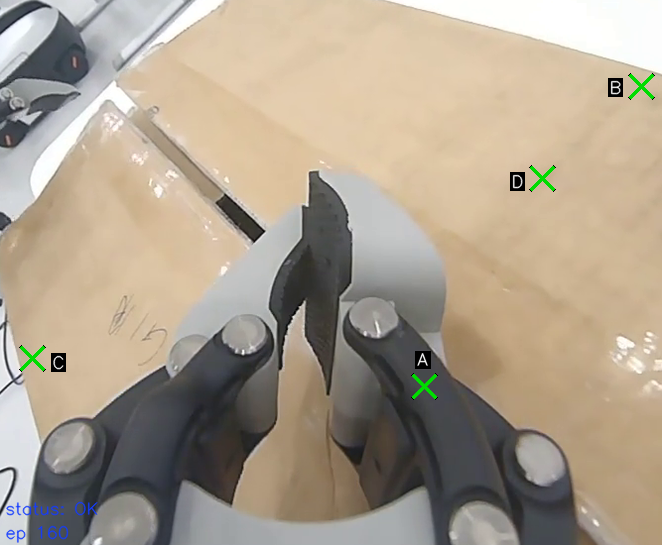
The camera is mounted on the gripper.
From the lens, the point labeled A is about 78 millimetres away.
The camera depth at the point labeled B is 138 millimetres.
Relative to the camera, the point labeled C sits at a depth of 204 millimetres.
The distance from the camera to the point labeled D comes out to 139 millimetres.
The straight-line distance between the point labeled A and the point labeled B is 125 millimetres.
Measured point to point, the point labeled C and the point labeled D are 213 millimetres apart.
